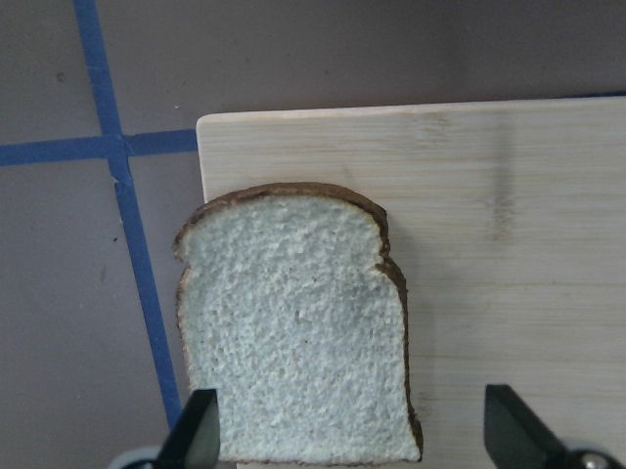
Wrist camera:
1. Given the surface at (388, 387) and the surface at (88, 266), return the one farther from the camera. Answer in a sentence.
The surface at (88, 266) is the farther one.
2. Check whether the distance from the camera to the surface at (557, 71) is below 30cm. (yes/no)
Yes.
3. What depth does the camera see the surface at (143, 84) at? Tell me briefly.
19.8cm, roughly.
